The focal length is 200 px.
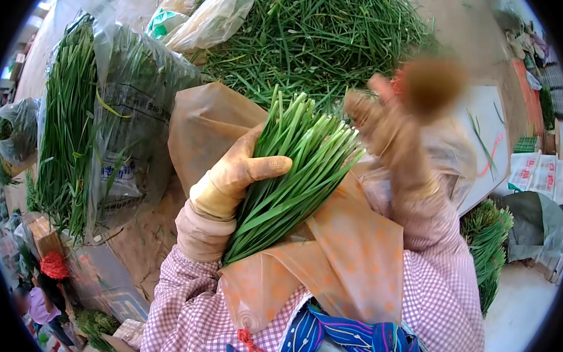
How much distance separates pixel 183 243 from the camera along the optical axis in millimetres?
244

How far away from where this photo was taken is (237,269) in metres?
0.22

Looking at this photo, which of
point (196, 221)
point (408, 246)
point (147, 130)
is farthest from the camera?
point (147, 130)

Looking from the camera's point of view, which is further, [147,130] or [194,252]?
[147,130]

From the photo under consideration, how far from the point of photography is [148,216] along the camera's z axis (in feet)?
2.20

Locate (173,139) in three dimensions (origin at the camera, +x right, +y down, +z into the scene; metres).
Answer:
(-0.168, -0.057, 0.265)

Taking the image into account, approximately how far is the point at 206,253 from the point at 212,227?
0.175 feet

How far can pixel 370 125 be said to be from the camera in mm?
266

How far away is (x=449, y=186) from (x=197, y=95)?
45.7cm

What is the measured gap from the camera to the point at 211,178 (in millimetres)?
225

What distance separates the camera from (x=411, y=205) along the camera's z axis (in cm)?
24.3

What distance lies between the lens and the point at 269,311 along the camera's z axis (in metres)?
0.14

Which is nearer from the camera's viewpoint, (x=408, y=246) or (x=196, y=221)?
(x=196, y=221)

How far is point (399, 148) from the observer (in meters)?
0.23

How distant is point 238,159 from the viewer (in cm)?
22.5

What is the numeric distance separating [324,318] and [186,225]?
0.20m

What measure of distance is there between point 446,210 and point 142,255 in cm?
108.0

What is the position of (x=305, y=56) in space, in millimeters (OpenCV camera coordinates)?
(83, -408, 575)

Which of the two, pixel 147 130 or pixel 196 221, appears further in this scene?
pixel 147 130

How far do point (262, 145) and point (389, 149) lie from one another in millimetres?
179

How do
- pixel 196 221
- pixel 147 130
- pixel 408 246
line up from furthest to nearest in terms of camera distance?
pixel 147 130, pixel 408 246, pixel 196 221

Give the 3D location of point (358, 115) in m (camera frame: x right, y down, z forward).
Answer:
(0.116, -0.092, 0.269)

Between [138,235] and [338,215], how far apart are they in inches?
35.30
